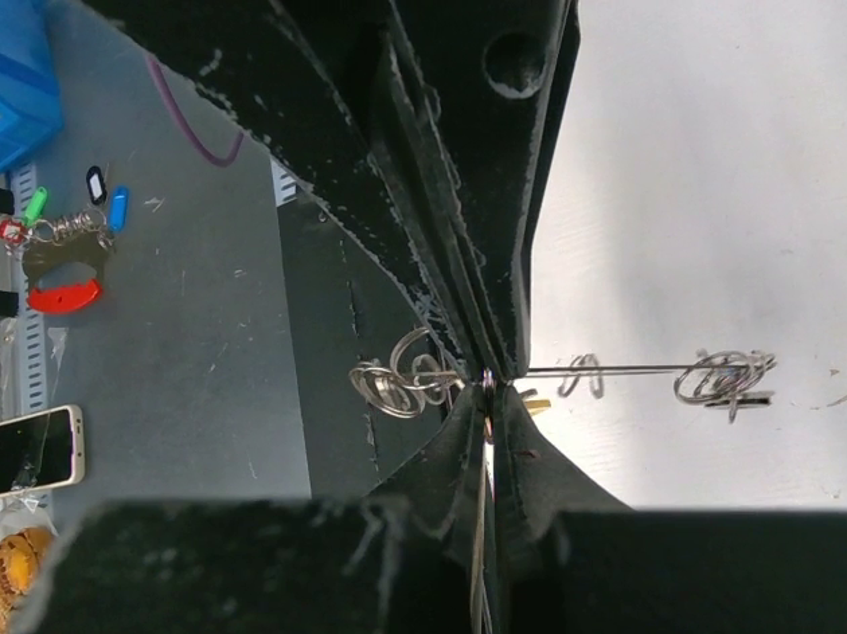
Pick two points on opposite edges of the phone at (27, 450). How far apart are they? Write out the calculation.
Actual size ≈ 8.1 cm
Opposite edges: (21, 416), (35, 490)
Size in pixels = √((35 − 21)² + (490 − 416)²) = 75 px
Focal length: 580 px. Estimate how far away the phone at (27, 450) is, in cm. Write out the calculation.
Distance from the camera = focal length × actual size / size in pixels = 580 × 8.1 / 75 = 62.6 cm
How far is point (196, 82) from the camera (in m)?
0.07
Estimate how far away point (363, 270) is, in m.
0.48
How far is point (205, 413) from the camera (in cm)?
53.1
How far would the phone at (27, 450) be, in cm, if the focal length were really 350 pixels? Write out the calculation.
Distance from the camera = focal length × actual size / size in pixels = 350 × 8.1 / 75 = 37.8 cm
